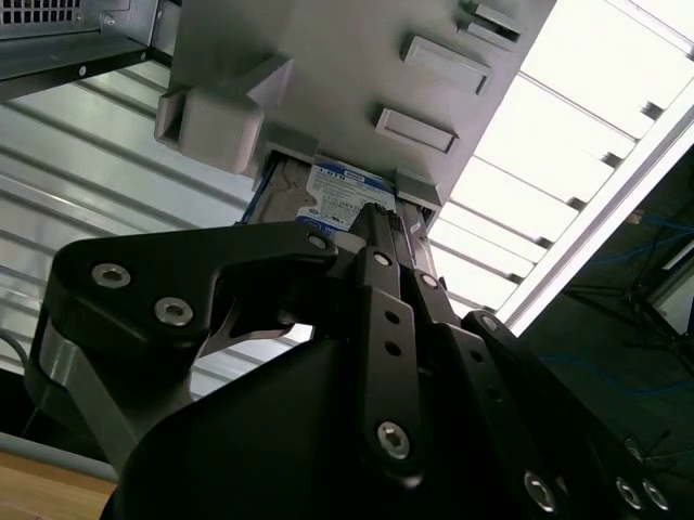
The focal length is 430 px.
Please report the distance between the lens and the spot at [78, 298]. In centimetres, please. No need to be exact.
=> roughly 7cm
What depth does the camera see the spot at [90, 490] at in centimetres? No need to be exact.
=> roughly 78cm
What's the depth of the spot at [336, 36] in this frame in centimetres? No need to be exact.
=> roughly 27cm
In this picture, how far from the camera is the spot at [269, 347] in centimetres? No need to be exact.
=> roughly 42cm
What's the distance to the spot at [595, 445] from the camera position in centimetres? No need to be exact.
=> roughly 9cm
